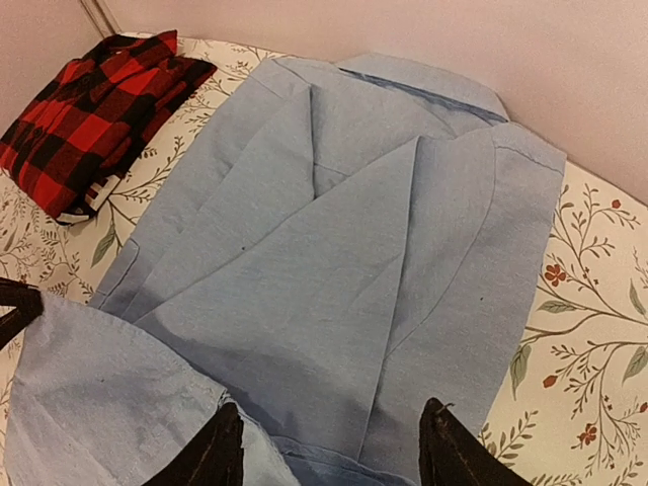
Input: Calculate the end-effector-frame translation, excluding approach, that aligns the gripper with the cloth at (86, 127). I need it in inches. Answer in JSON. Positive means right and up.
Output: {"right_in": -9.0, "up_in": 2.9}
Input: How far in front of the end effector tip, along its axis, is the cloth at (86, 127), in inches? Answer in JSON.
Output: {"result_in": 8.8}
